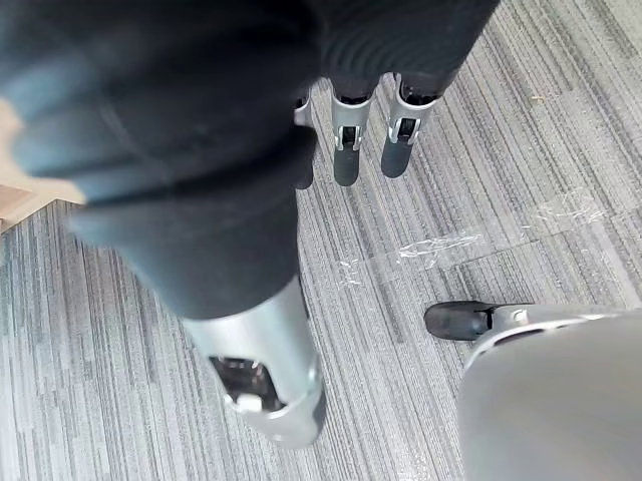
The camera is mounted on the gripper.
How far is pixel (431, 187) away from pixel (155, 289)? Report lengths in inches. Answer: About 24 in.
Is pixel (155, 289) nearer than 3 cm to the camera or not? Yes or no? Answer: No.
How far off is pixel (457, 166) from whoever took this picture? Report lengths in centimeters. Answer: About 57 cm.
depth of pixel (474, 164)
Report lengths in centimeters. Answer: About 56 cm.
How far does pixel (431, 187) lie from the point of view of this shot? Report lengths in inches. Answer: About 23 in.
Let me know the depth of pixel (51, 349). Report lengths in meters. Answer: About 1.00 m.
